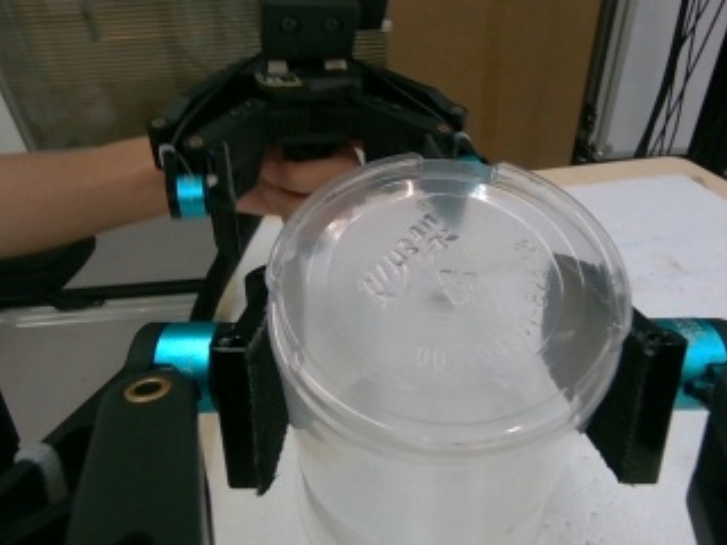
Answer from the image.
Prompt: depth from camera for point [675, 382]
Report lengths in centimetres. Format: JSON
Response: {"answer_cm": 7.1}

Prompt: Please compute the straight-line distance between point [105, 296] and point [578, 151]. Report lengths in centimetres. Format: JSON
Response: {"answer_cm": 181.8}

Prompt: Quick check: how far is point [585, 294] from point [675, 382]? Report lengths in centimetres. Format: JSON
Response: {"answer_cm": 1.8}

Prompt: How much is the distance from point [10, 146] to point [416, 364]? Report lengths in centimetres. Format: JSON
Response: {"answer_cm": 283.3}

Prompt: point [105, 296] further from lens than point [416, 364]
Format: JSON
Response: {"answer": true}

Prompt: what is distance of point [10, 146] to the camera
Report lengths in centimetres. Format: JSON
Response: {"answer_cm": 229.7}

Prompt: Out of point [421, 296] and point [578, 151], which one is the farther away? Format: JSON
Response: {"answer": "point [578, 151]"}

